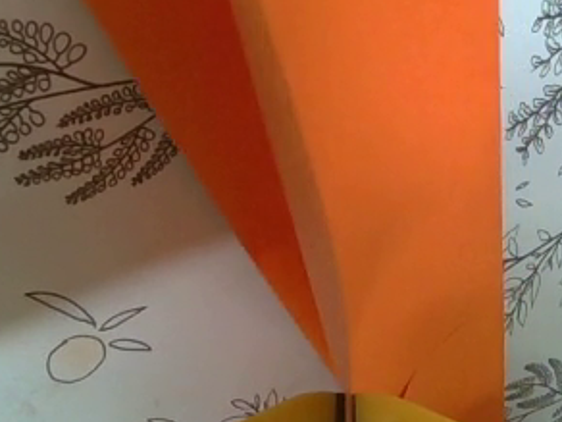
Q: Which lies at the greater depth: the point at 545,351 or the point at 241,311?
A: The point at 545,351
Q: depth from camera for the point at 380,10
A: 105 mm
Q: Based on this photo, what's the distance between the point at 332,2 and the point at 35,380?
A: 68 mm
Q: Which is closer to the camera if you compare the point at 332,2 and the point at 426,394?
A: The point at 332,2
Q: Give me the range from the camera to the point at 104,33.
A: 98 mm
Q: Range to the point at 35,380?
A: 112 mm
Q: Next, the distance between the point at 104,33 and the point at 426,394.
A: 95 mm
